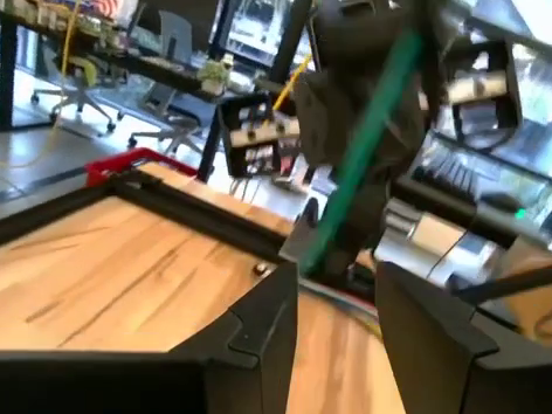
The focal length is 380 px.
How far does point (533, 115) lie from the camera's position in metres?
3.064

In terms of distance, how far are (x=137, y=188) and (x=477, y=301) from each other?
1.783ft

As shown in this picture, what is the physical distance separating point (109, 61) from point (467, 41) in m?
1.987

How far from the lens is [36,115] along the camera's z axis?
9.561 feet

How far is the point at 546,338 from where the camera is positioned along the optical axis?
1.857 ft

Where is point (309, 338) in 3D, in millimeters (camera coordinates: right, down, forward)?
(41, 161, 458)

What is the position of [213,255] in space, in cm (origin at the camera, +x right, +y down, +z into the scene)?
(-9.0, 7.0, 55.2)

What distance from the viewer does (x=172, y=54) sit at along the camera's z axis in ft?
6.764

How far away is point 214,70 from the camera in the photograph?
71.19 inches

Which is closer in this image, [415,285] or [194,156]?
[415,285]

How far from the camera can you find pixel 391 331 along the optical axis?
0.086m

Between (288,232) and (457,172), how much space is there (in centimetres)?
57.6

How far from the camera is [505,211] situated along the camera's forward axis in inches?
34.93

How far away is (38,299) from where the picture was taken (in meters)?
0.380

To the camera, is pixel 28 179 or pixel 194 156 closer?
pixel 28 179

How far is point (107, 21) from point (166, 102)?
3.071 feet

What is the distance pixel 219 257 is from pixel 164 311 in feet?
0.473

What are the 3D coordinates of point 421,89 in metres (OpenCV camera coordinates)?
(0.085, -0.069, 0.218)

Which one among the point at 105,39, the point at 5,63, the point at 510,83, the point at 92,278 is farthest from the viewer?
the point at 5,63

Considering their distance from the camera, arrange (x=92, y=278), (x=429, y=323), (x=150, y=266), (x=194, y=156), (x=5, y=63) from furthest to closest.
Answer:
1. (x=194, y=156)
2. (x=5, y=63)
3. (x=150, y=266)
4. (x=92, y=278)
5. (x=429, y=323)

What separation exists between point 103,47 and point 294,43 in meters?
1.401

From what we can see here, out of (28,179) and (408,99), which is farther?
(28,179)

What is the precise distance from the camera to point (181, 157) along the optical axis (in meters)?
3.026
